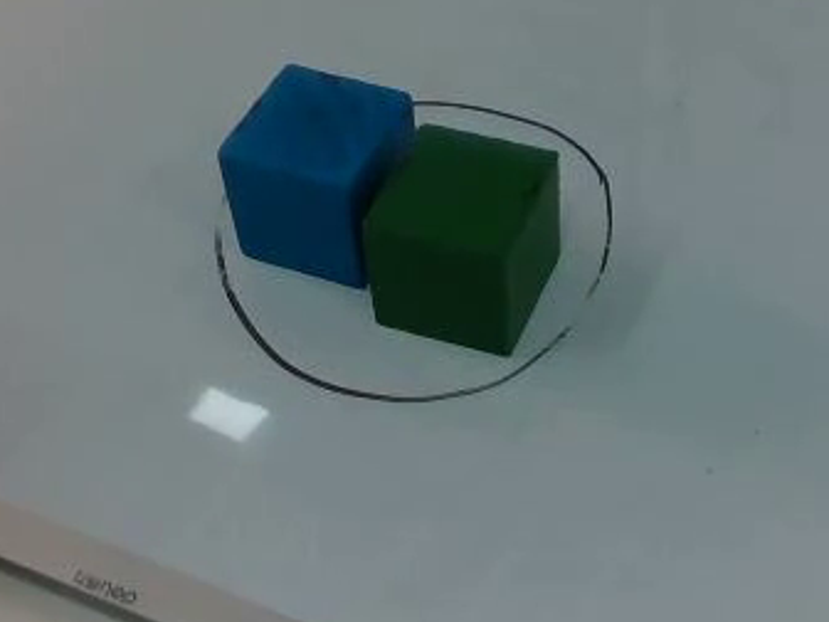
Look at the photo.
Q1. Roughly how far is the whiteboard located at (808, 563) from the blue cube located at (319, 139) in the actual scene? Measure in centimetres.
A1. 20.7 cm

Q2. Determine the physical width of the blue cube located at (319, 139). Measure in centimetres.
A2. 5.3 cm

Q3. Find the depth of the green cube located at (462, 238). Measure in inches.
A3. 18.3 in

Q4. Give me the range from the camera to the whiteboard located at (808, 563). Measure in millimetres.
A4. 440 mm

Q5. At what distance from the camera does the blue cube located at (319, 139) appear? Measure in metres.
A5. 0.497 m

